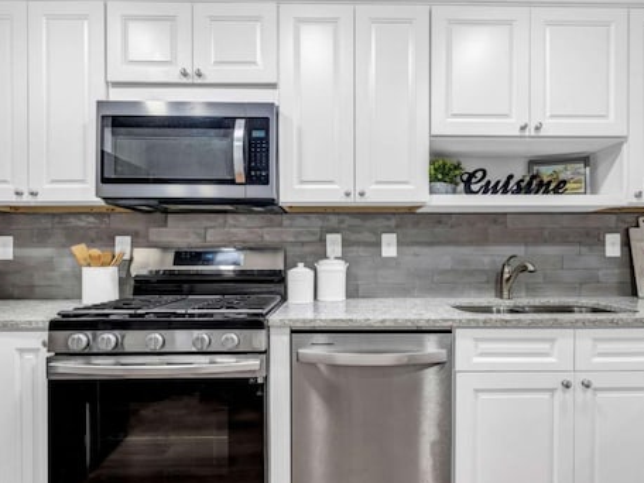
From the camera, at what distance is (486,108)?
92.7 inches

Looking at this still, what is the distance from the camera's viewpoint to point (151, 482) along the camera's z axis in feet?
6.36

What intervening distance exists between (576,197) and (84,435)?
2.23 m

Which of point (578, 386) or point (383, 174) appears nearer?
point (578, 386)

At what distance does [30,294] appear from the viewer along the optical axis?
2747 mm

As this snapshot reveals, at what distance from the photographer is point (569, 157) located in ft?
8.67

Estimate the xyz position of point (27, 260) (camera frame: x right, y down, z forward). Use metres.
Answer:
(-1.47, 0.10, 2.75)

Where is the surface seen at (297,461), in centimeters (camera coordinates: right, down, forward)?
(-9, 83, 199)

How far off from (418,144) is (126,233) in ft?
4.93

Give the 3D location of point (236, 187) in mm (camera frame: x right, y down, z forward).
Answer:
(-356, -227, 2282)

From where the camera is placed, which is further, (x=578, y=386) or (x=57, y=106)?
(x=57, y=106)

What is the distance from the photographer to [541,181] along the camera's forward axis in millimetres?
2565

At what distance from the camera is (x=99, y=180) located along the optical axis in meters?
2.30

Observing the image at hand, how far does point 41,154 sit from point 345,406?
5.56ft

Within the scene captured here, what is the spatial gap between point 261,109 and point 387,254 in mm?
948

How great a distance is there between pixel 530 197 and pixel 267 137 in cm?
120

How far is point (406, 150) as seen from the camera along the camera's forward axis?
235cm

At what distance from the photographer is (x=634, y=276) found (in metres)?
2.67

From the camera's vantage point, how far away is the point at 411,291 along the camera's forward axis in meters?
2.69

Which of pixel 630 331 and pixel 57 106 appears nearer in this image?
pixel 630 331

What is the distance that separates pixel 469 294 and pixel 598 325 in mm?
759
